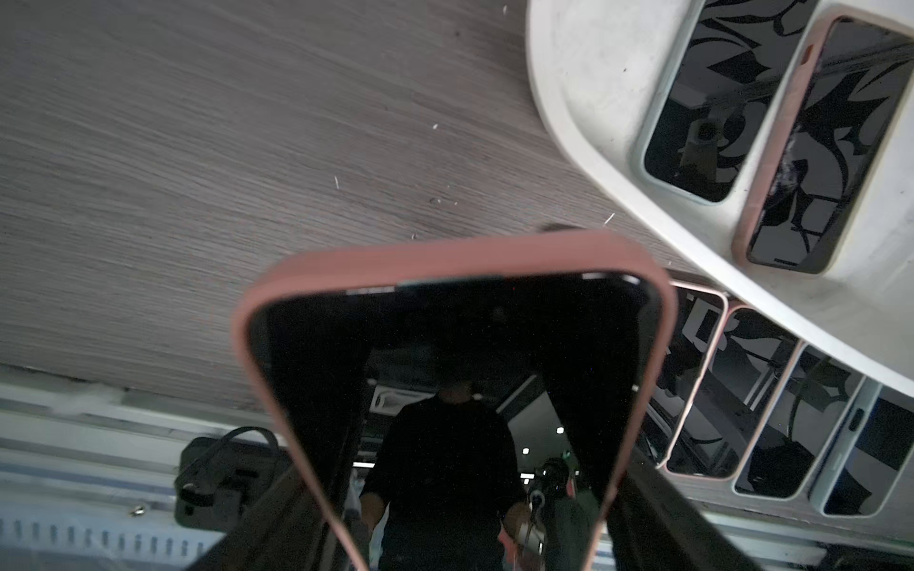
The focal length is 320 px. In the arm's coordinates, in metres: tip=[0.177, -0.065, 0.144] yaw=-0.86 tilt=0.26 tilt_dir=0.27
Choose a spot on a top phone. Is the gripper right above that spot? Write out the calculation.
Top phone: pixel (744, 40)
Going straight down, the gripper lands at: (440, 309)
Error right in the image ≈ 0.185 m
Error up in the image ≈ 0.156 m
Image right, in the arm's axes = (cos(yaw), sin(yaw)) = (cos(-0.86), sin(-0.86)) = (0.652, -0.758)
Image up, in the arm's axes = (-sin(yaw), cos(yaw)) = (0.758, 0.652)
Move = error right × image right + error up × image up = 0.185 × (0.652, -0.758) + 0.156 × (0.758, 0.652) = (0.239, -0.039) m
New position = tip + move = (0.177, -0.065) + (0.239, -0.039) = (0.416, -0.104) m
Distance to move = √(0.239² + (-0.039)²) = 0.242 m
Lined up (within 0.02 m)? 0.242 ≥ 0.02, so no
